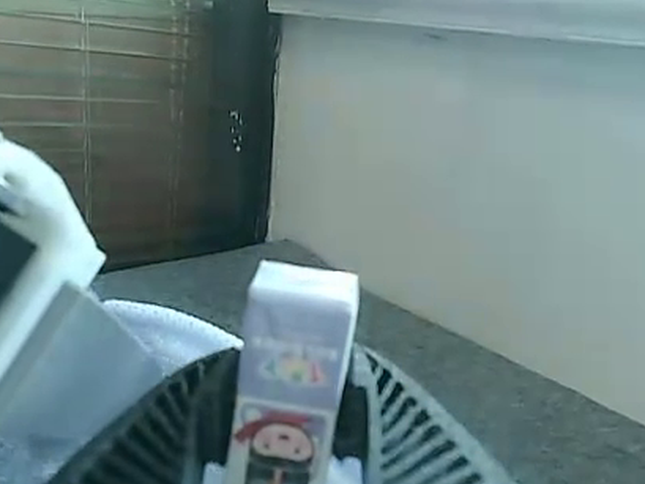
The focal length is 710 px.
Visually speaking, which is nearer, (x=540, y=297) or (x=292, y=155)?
(x=540, y=297)

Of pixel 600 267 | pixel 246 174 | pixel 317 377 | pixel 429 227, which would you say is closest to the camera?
pixel 317 377

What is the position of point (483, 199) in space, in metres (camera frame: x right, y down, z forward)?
(0.139, -0.037, 0.612)

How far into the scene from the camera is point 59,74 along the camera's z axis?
67.8 centimetres

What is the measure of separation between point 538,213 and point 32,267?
19.39 inches

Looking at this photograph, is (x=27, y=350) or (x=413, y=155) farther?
(x=413, y=155)

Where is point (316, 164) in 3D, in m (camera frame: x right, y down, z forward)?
(-0.007, -0.084, 0.766)

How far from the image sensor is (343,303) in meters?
0.11

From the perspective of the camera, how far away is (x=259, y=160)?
0.82 m

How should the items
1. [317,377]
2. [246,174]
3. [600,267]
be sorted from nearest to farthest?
1. [317,377]
2. [600,267]
3. [246,174]

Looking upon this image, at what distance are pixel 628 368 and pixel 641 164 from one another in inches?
5.96

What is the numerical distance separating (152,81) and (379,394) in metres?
0.67

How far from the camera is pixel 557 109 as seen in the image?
0.55 meters

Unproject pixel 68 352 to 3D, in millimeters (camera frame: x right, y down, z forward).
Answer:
(-55, 24, 154)

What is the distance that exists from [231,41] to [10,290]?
2.184 ft

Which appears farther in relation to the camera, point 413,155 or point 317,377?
point 413,155

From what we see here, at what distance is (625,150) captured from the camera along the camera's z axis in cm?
51.5

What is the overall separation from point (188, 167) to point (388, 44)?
260 mm

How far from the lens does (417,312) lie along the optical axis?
2.256ft

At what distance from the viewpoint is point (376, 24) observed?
671mm

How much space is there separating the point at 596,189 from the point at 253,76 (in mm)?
404

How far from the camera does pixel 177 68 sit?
0.75 metres

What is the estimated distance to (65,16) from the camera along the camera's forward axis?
0.67 meters
